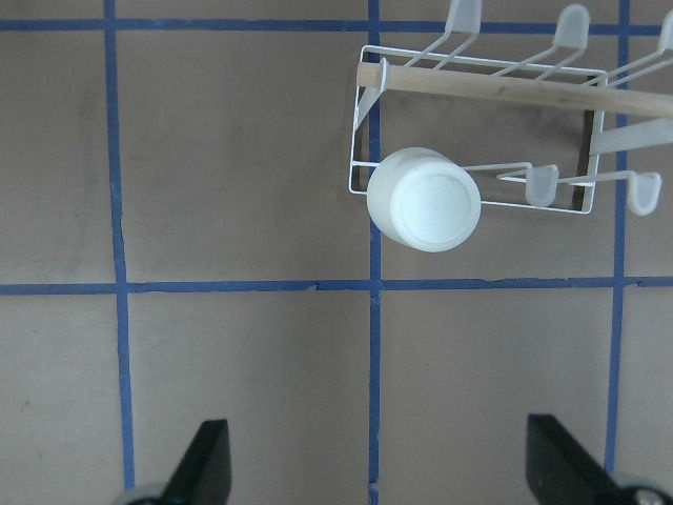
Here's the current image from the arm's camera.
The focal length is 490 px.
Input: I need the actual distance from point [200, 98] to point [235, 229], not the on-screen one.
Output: 12.3cm
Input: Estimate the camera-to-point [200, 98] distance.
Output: 44.6cm
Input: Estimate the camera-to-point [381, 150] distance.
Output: 45.7cm
